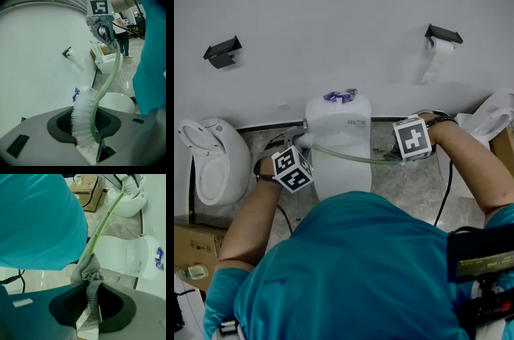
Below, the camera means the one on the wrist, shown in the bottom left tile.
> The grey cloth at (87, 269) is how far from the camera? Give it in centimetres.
11.7 cm.
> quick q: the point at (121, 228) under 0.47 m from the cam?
No.
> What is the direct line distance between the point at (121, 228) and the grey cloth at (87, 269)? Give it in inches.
48.7 in.
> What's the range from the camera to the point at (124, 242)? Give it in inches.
24.5 in.
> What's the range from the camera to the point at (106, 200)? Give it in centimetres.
107.8 cm.
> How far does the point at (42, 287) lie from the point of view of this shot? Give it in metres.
1.424 m.
